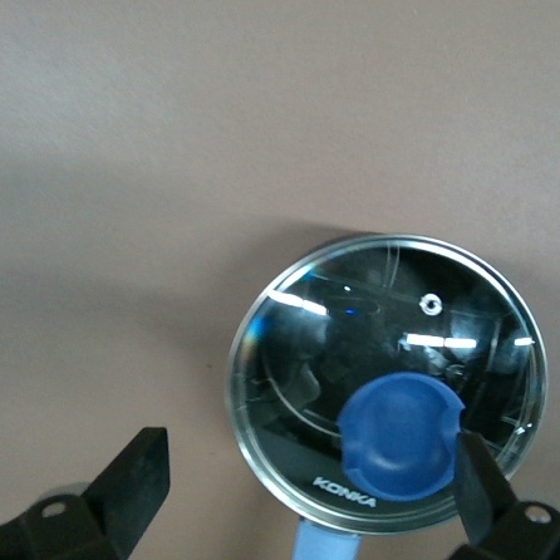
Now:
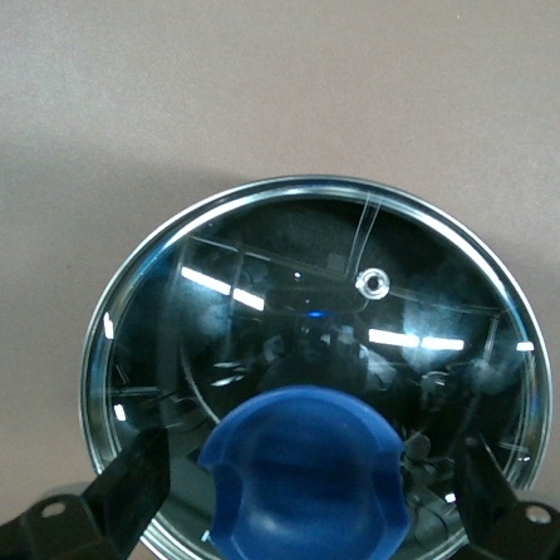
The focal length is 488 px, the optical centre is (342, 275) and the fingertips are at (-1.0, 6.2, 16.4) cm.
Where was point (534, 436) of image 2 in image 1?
[532, 408]
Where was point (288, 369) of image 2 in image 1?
[378, 363]
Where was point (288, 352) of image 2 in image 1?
[376, 352]
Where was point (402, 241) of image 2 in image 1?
[446, 274]
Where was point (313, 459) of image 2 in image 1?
[406, 420]
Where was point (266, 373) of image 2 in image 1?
[363, 367]
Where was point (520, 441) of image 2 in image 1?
[521, 414]
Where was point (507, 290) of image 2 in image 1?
[515, 305]
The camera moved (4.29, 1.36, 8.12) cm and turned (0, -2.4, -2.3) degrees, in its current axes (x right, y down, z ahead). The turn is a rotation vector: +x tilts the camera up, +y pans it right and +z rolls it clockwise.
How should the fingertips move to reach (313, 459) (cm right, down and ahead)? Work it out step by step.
Same point in image 1: (406, 420)
Lens distortion: small
With the camera's turn undone = (406, 420) rotated by (0, 2.4, 2.3) degrees = (421, 424)
Parallax in x = 421 - 313 = 108 px
Pixels from centre = 421 - 342 = 79 px
Depth = (focal length * move right - pixels from centre * move ahead) / parallax = (488 * 4.29 - 79 * 8.12) / 108 = (2093.52 - 641.48) / 108 = 1452.04 / 108 = 13.4 cm
Right of the camera = (x - centre x) * depth / focal length = (313 - 342) * 13.4 / 488 = -0.8 cm
Down from the camera = (y - centre y) * depth / focal length = (459 - 275) * 13.4 / 488 = 5.1 cm
From the fingertips = (right, down, depth) - fingertips = (-0.8, 5.1, 13.4) - (-1.0, 6.2, 16.4) = (0.2, -1.1, -3.0) cm
Between the fingers? maybe
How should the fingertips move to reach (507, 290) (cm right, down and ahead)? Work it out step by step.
Same point in image 1: (515, 305)
Lens distortion: small
With the camera's turn undone = (515, 305) rotated by (0, 2.4, 2.3) degrees = (537, 313)
Parallax in x = 537 - 507 = 30 px
Pixels from centre = 537 - 342 = 195 px
Depth = (focal length * move right - pixels from centre * move ahead) / parallax = (488 * 4.29 - 195 * 8.12) / 30 = (2093.52 - 1583.4) / 30 = 510.12 / 30 = 17.0 cm
Right of the camera = (x - centre x) * depth / focal length = (507 - 342) * 17.0 / 488 = 5.7 cm
Down from the camera = (y - centre y) * depth / focal length = (290 - 275) * 17.0 / 488 = 0.5 cm
From the fingertips = (right, down, depth) - fingertips = (5.7, 0.5, 17.0) - (-1.0, 6.2, 16.4) = (6.7, -5.7, 0.6) cm
Between the fingers? no
